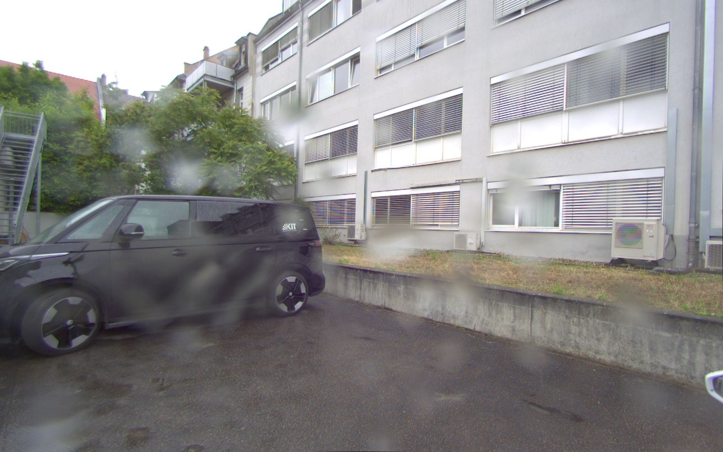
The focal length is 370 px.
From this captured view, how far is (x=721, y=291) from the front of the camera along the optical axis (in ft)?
16.5

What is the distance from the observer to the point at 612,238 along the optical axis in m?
8.42

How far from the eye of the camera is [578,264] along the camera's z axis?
821cm

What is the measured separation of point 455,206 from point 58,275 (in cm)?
1037

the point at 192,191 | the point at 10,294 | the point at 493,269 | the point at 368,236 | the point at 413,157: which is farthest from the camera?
the point at 192,191

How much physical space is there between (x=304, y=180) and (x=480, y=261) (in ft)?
40.1

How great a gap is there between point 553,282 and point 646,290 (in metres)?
1.07

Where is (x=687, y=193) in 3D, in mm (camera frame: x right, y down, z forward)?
(6744, -715, 7728)

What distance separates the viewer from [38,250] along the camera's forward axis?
13.5 feet

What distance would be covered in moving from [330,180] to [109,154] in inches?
365

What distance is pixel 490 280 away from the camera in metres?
5.71

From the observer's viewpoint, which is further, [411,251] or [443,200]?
[443,200]

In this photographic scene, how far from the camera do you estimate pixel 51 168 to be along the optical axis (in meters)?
17.2

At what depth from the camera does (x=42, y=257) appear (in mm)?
4116

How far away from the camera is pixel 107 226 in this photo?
4.60 meters

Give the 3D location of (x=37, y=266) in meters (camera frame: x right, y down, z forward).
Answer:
(-3.58, 0.40, 4.07)

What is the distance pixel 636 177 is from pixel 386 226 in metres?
8.11

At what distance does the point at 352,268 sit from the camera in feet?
24.5

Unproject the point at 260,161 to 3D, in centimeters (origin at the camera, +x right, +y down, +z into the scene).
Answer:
(-432, -271, 1549)

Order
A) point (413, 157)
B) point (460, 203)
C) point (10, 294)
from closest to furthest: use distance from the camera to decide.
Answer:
point (10, 294) → point (460, 203) → point (413, 157)

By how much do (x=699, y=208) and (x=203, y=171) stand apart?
1563 cm

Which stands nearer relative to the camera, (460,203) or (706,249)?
(706,249)

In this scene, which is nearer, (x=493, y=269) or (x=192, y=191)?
(x=493, y=269)
